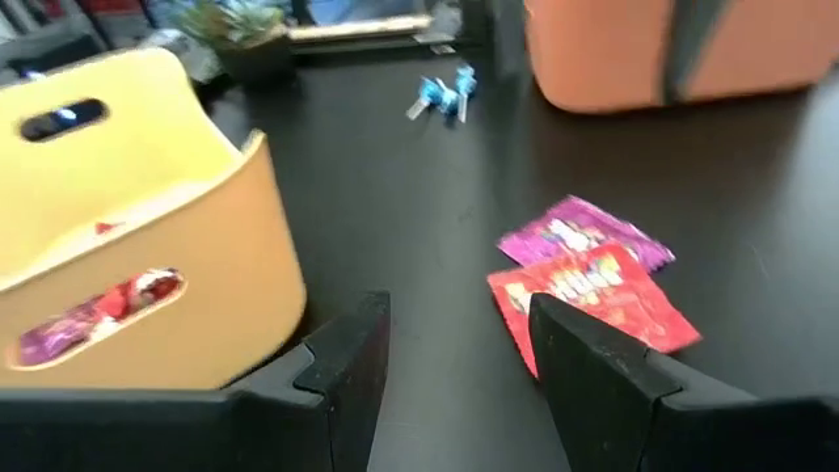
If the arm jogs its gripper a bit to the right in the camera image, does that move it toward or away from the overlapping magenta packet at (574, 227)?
toward
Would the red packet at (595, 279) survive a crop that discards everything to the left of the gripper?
yes
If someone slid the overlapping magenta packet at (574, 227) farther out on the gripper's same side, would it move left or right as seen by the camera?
right
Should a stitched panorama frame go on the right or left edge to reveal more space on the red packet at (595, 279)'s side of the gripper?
right
